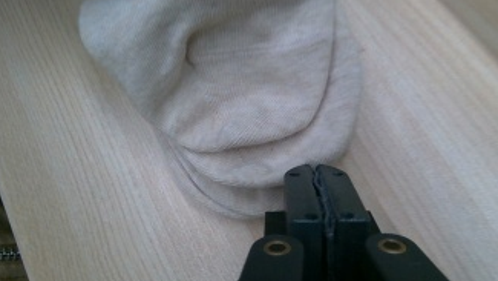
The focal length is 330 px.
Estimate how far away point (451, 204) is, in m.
0.120
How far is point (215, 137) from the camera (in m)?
0.099
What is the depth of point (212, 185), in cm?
12.7
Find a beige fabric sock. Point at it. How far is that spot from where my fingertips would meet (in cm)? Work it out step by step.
Where the fingertips would meet: at (310, 188), depth: about 11.2 cm
Beige fabric sock: at (229, 57), depth: about 9.9 cm
Ahead = object depth - fingertip depth = 9.9 - 11.2 = -1.3 cm
Right of the fingertips: about -2.5 cm
Down from the fingertips: about -4.0 cm
Straight-line distance = sqrt(ahead^2 + right^2 + down^2) = sqrt((-1.3)^2 + (-2.5)^2 + (-4.0)^2) = 4.9 cm
